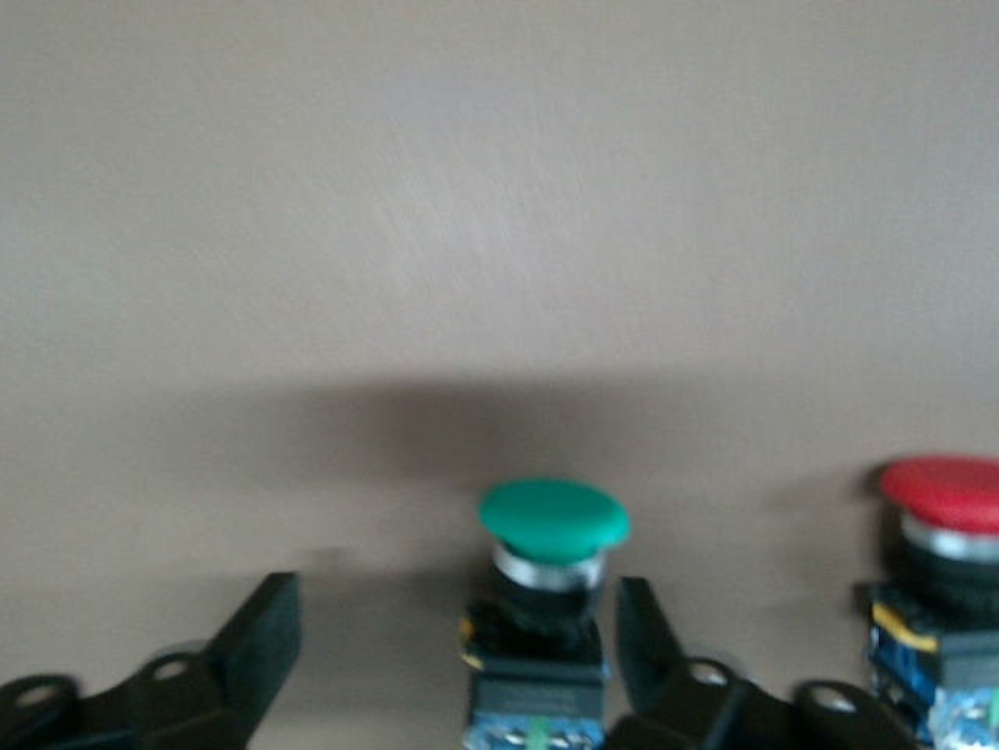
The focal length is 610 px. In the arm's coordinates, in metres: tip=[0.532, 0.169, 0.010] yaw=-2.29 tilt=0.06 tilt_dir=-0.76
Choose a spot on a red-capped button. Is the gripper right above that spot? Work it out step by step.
Red-capped button: at (946, 594)
Spot straight below the gripper: (466, 579)
Offset right in the picture ≈ 0.126 m
Offset up in the picture ≈ 0.002 m
Picture right, in the arm's axes = (cos(yaw), sin(yaw)) = (cos(-2.29), sin(-2.29)) = (-0.659, -0.752)
Picture up, in the arm's axes = (-sin(yaw), cos(yaw)) = (0.752, -0.659)
Move = offset right × picture right + offset up × picture up = 0.126 × (-0.659, -0.752) + 0.002 × (0.752, -0.659) = (-0.082, -0.096) m
Target = tip + move = (0.532, 0.169) + (-0.082, -0.096) = (0.450, 0.073) m
Distance to move = √((-0.082)² + (-0.096)²) = 0.126 m
Lined up (within 0.02 m)? 0.126 ≥ 0.02, so no
